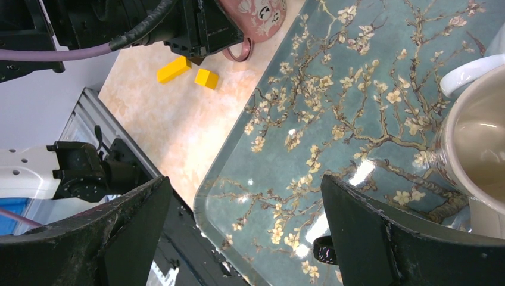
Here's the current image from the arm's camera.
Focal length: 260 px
**Question:** How much space is there between your fingertips and the tray at column 333, row 119 in cm?
**Answer:** About 21.3 centimeters.

